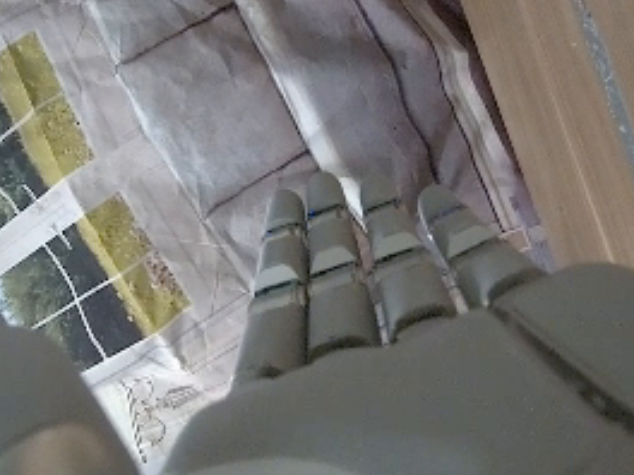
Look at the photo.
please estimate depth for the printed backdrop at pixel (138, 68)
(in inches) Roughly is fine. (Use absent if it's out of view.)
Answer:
23
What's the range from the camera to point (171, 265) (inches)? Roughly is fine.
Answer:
24
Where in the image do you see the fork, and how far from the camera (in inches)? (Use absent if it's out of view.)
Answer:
absent
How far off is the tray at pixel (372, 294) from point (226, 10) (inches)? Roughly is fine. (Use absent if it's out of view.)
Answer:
absent
